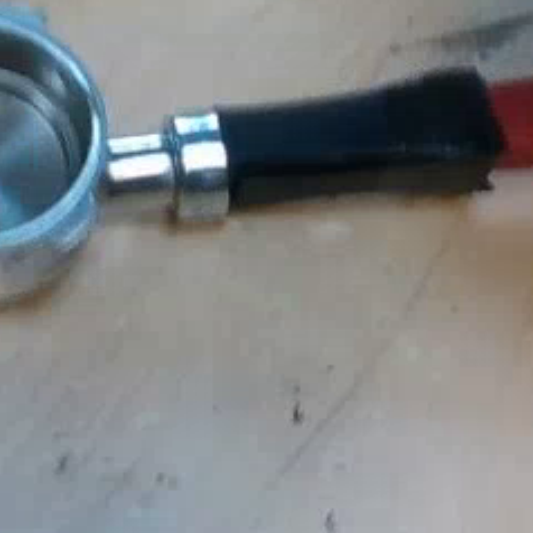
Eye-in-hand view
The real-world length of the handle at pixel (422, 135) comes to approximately 7.0 cm.
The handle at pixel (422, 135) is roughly 2.5 cm across.
